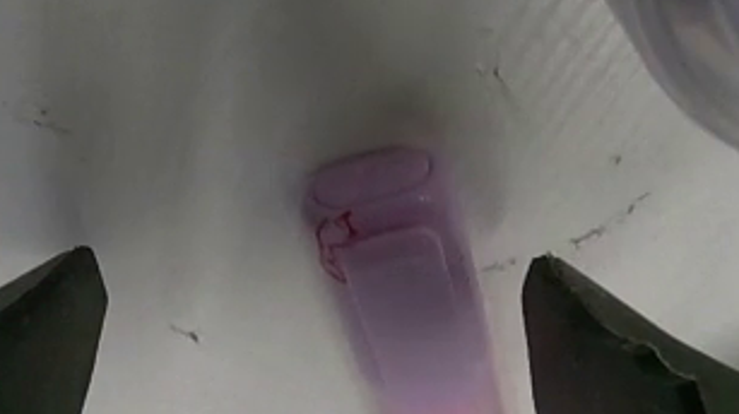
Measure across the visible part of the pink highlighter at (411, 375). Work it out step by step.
Actual span ≈ 2.2 cm
Opposite edges: (368, 389), (490, 351)
Span in the image = √((490 − 368)² + (389 − 351)²) = 128 px
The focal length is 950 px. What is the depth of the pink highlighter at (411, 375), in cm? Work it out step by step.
Depth = focal length × actual span ÷ span in the image = 950 × 2.2 ÷ 128 = 16.3 cm
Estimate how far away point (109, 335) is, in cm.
17.1
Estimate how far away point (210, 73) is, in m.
0.14
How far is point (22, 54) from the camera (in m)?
0.13
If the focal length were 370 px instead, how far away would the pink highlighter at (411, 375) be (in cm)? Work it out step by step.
Depth = focal length × actual span ÷ span in the image = 370 × 2.2 ÷ 128 = 6.4 cm
